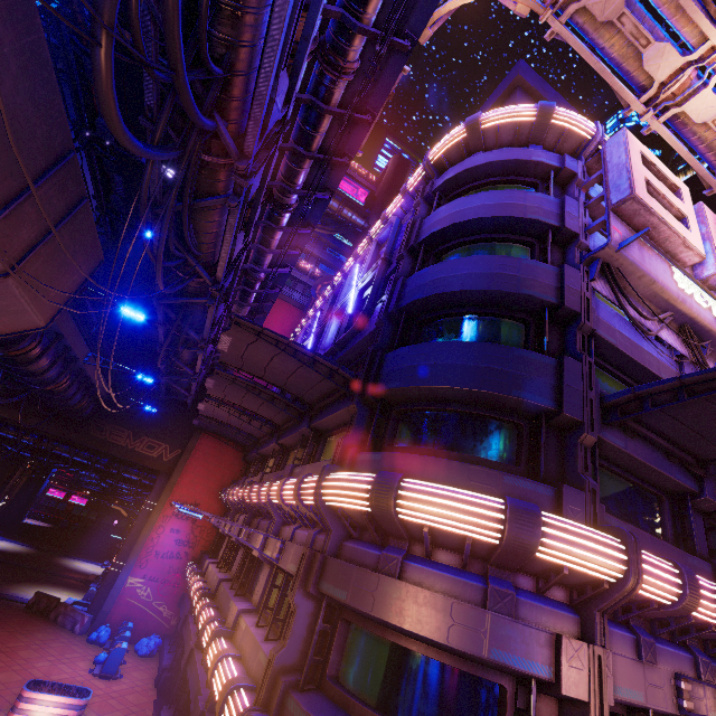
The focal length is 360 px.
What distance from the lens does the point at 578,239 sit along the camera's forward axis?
10469 mm

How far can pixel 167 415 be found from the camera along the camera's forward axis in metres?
27.5

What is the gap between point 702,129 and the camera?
12.9 metres

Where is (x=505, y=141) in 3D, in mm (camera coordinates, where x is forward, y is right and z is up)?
(13195, 5422, 7979)

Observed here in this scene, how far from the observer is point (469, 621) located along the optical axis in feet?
19.5

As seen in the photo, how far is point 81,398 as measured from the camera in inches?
840

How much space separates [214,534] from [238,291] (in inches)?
670

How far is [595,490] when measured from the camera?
281 inches

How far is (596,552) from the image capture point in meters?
5.96

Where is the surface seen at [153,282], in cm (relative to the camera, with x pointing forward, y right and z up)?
(2292, -1307, 484)

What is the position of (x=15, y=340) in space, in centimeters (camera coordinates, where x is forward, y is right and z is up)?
(1280, -1226, 62)

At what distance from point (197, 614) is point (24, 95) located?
636 inches

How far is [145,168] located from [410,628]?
8863 millimetres

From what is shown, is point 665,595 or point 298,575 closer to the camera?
point 665,595

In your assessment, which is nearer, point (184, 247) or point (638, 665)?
point (638, 665)

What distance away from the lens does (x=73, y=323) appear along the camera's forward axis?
15305 millimetres

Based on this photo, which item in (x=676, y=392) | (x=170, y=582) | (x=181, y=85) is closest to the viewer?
(x=181, y=85)

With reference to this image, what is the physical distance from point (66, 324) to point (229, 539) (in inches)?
547

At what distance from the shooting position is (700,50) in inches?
430

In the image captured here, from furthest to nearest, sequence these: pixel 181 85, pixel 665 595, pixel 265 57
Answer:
1. pixel 665 595
2. pixel 265 57
3. pixel 181 85

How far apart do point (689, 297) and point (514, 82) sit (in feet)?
44.3

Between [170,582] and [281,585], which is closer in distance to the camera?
[281,585]

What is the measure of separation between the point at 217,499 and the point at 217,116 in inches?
976
